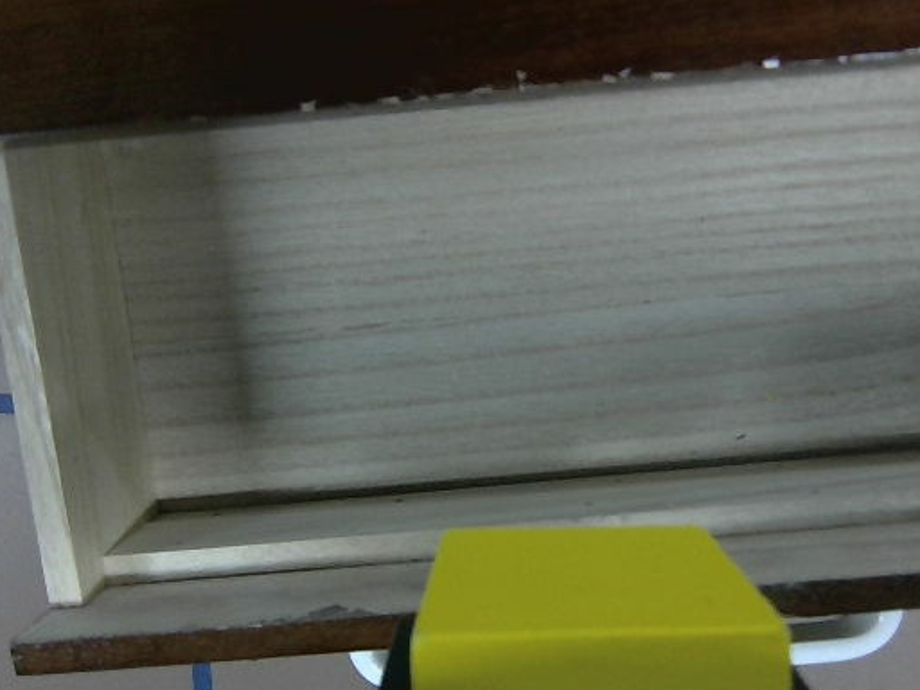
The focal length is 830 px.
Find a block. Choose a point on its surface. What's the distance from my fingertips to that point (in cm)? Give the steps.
Where the fingertips would meet: pixel (576, 659), depth ≈ 16.0 cm
Block: pixel (597, 658), depth ≈ 11.1 cm
Forward = object depth - fingertip depth = 11.1 - 16.0 = -4.9 cm
Right of the fingertips ≈ -0.1 cm
Down from the fingertips ≈ -1.8 cm
Straight-line distance = sqrt(forward^2 + right^2 + down^2) = sqrt((-4.9)^2 + (-0.1)^2 + (-1.8)^2) = 5.2 cm
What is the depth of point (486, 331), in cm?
26.9
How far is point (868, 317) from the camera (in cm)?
26.4
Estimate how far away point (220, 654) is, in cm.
21.2
